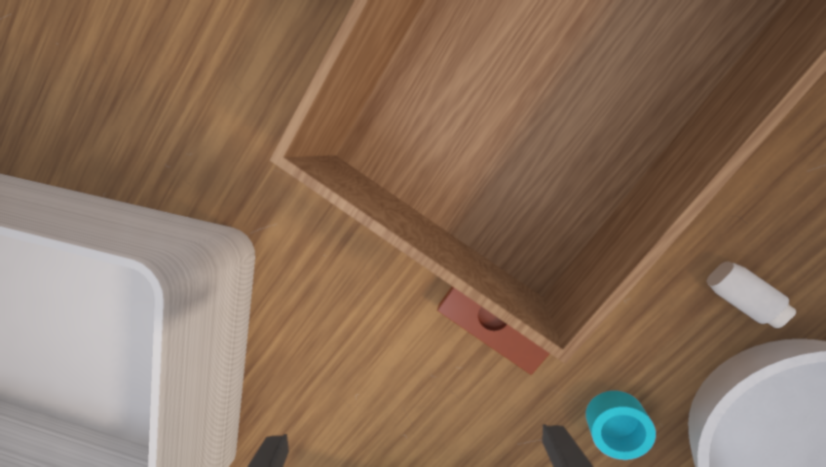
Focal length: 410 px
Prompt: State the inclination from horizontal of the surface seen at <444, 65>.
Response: around 0 deg

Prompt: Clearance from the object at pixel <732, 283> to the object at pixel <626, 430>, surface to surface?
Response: around 2.8 inches

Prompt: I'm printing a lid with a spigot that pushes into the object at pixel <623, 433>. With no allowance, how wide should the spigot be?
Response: around 0.9 inches

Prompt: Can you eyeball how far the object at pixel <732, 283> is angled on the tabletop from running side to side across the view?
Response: around 34 deg

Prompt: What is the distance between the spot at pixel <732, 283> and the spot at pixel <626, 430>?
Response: around 3.8 inches

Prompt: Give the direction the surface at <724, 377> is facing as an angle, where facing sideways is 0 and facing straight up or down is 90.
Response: around 15 deg

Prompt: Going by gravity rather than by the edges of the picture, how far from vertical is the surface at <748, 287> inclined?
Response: around 89 deg

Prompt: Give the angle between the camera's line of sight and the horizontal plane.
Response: around 75 deg

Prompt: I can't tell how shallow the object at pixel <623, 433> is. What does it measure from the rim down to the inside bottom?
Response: around 0.5 inches

